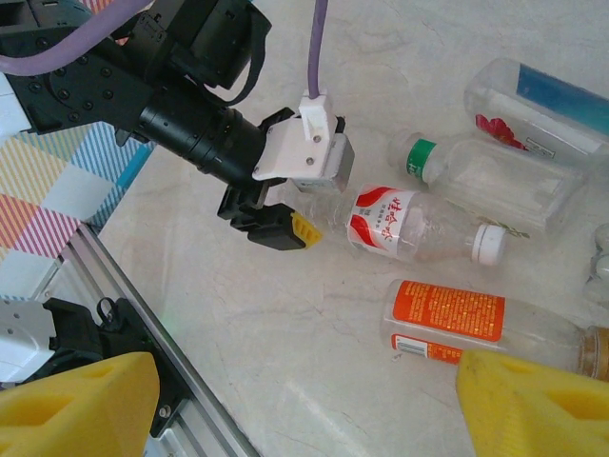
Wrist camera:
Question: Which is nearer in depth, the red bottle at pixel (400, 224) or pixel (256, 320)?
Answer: The red bottle at pixel (400, 224)

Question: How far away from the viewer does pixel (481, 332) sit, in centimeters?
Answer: Around 25.8cm

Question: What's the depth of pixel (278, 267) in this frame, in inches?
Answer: Around 17.0in

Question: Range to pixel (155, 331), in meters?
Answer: Around 0.491m

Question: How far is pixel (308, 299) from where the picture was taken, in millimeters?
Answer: Around 400mm

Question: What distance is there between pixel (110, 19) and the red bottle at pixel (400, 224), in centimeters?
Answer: Around 23.9cm

